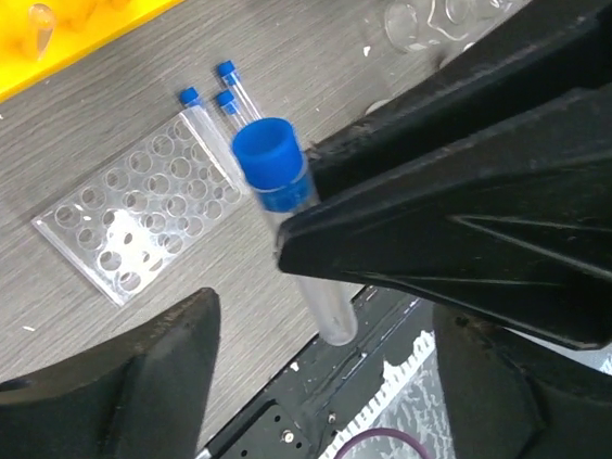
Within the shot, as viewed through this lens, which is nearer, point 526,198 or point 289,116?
point 526,198

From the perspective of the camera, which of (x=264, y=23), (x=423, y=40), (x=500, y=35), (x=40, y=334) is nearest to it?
(x=500, y=35)

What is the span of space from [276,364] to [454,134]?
36.2 centimetres

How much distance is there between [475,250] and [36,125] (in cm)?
31.1

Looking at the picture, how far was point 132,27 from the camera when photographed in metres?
0.340

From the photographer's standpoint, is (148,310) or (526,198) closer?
(526,198)

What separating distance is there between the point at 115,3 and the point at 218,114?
10.1 centimetres

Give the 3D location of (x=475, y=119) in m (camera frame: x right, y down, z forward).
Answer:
(0.036, -0.023, 0.097)

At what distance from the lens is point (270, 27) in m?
0.398

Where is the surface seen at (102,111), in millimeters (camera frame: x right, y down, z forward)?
(-141, -82, 336)

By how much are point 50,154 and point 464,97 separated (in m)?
0.305

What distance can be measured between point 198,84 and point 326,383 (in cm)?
29.7

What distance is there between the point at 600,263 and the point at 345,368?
400 millimetres

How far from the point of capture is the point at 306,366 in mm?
444

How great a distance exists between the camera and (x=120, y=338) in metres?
0.103

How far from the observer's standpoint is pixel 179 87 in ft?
1.189

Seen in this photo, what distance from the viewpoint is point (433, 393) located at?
541mm

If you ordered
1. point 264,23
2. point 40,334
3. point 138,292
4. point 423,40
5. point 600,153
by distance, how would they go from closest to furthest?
1. point 600,153
2. point 40,334
3. point 138,292
4. point 264,23
5. point 423,40

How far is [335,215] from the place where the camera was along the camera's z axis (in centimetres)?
9.1

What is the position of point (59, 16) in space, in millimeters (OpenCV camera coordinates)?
(-155, -134, 305)

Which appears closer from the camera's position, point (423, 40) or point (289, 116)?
point (289, 116)

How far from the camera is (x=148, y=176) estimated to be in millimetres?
351

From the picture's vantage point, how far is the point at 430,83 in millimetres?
97
